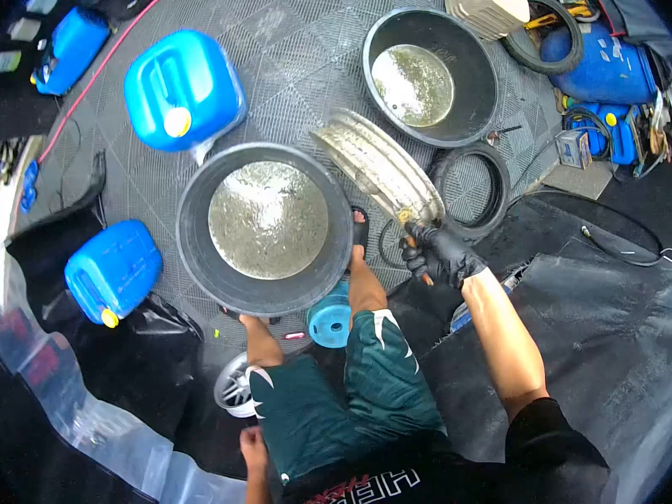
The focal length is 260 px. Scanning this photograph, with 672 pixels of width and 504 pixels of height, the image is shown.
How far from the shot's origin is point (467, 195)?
1051 mm

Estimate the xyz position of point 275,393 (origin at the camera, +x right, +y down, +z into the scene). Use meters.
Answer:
(-0.142, 0.334, 0.534)

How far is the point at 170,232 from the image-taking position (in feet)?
3.08

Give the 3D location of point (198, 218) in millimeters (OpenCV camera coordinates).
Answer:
(-523, -126, 875)

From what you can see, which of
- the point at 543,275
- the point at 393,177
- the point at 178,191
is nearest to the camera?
the point at 393,177

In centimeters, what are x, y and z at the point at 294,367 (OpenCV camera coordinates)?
(-11.7, 32.5, 67.1)

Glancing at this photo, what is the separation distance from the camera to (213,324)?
113.1 cm

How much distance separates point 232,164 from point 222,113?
24.2cm

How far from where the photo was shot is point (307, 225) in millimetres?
1014

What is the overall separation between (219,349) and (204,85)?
121.7cm

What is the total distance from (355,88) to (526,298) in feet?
3.18

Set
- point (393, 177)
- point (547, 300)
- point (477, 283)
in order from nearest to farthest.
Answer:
point (477, 283)
point (393, 177)
point (547, 300)

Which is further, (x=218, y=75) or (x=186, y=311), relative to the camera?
(x=186, y=311)

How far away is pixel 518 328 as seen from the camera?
287mm

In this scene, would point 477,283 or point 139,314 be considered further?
point 139,314

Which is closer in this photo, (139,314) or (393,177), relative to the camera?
(393,177)

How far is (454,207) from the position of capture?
1059 mm

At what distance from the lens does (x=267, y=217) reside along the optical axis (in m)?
0.97

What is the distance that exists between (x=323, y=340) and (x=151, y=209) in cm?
92.8

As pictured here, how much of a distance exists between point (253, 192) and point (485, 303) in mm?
859

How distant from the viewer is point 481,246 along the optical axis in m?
1.07

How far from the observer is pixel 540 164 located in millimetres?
1005

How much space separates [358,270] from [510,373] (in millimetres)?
642
